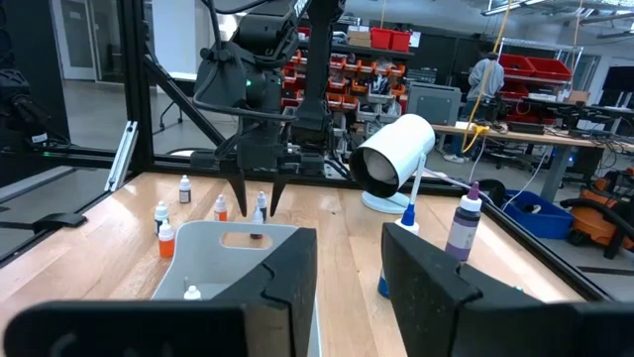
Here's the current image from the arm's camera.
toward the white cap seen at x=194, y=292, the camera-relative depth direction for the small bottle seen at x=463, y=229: closer
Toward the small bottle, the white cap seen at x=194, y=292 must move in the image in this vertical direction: up.
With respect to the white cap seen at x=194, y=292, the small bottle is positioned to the right in the frame.
